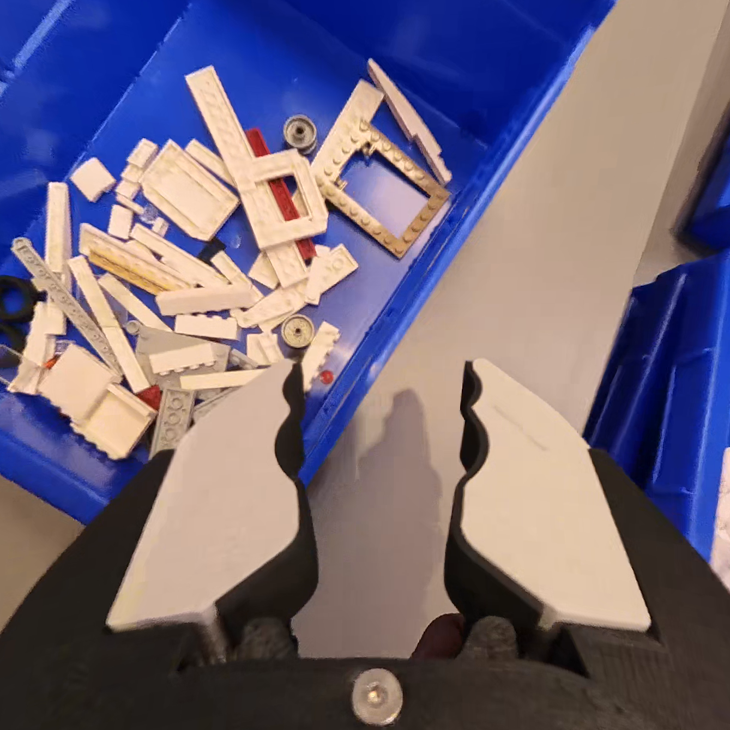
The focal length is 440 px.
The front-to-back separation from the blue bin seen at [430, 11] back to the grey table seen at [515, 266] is 39 mm.
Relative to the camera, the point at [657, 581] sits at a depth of 62 mm.
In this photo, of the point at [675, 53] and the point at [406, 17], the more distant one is the point at [675, 53].
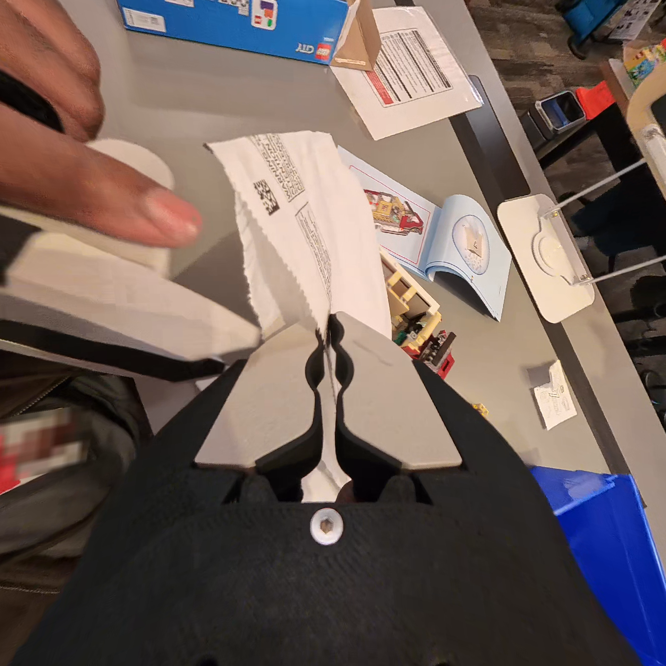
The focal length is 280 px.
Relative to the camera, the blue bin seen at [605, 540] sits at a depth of 345 mm.
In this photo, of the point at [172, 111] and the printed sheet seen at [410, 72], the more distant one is the printed sheet seen at [410, 72].
